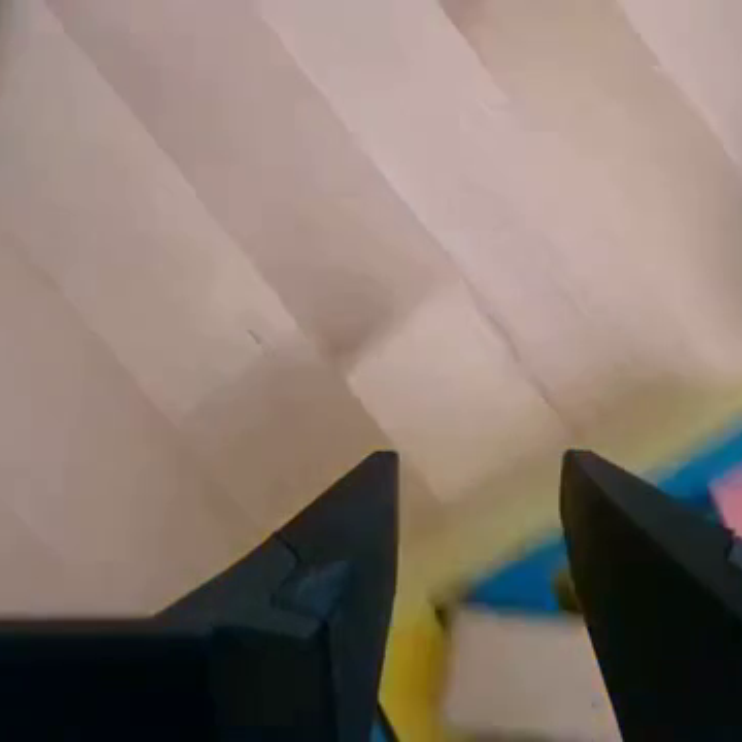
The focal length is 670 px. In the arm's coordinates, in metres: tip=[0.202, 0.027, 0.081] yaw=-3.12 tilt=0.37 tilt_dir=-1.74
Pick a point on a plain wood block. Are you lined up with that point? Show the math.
Plain wood block: at (448, 392)
Where the gripper would land: (436, 428)
Error right in the image ~ 0.003 m
Error up in the image ~ 0.011 m
Image right, in the arm's axes = (cos(yaw), sin(yaw)) = (cos(-3.12), sin(-3.12)) = (-1.000, -0.022)
Image up, in the arm's axes = (-sin(yaw), cos(yaw)) = (0.022, -1.000)
Move = error right * image right + error up * image up = 0.003 * (-1.000, -0.022) + 0.011 * (0.022, -1.000) = (-0.003, -0.011) m
Target = tip + move = (0.202, 0.027) + (-0.003, -0.011) = (0.199, 0.016) m
Distance to move = sqrt((-0.003)**2 + (-0.011)**2) = 0.011 m
Lined up (within 0.02 m)? 0.011 < 0.02, so yes
